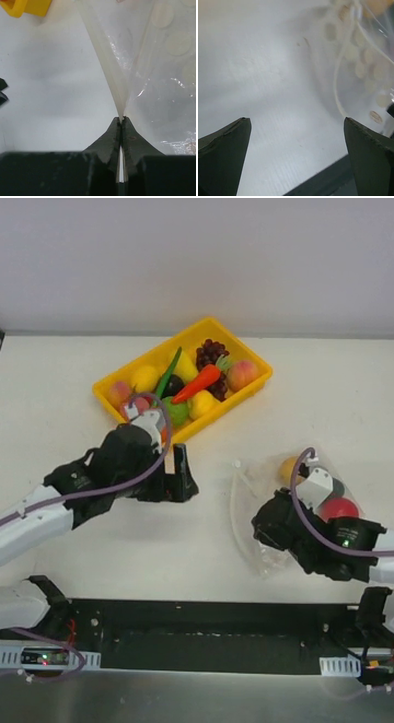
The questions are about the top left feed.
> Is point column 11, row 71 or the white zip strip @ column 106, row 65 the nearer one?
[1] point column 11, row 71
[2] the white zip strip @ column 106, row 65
2
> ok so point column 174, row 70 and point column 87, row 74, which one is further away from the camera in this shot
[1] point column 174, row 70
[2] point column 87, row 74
2
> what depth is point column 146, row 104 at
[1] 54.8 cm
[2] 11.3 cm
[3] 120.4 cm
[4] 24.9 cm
4
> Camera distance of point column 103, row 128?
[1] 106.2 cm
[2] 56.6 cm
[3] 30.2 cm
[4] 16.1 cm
3
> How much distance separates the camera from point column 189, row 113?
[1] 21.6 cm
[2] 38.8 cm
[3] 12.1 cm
1
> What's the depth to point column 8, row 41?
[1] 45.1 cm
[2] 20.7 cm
1
